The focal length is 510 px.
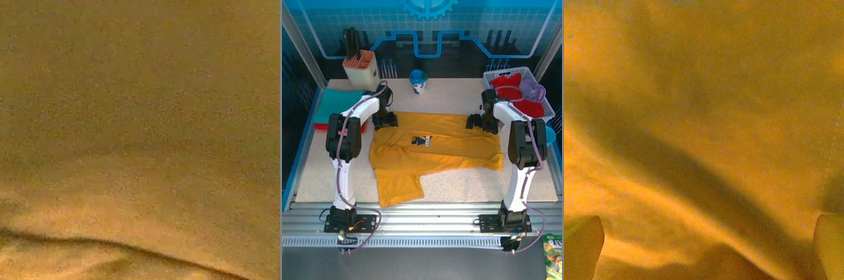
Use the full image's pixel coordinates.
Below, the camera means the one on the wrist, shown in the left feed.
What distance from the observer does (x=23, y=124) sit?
8.7 cm

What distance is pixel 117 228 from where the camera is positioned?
0.303ft

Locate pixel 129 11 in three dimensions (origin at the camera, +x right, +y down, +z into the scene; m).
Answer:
(-0.002, -0.021, 0.082)

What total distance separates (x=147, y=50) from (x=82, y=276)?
0.04m

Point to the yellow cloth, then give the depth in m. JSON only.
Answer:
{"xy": [147, 229], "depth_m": 0.093}

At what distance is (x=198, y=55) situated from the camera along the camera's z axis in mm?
86

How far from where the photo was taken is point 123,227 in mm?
93

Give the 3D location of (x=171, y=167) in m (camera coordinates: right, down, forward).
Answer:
(0.006, 0.005, 0.091)

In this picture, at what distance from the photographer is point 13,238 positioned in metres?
0.09

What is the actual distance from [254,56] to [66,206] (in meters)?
0.04

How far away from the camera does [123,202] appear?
0.09 m

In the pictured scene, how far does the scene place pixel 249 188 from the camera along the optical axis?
9.4 centimetres

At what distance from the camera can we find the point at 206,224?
0.09 metres
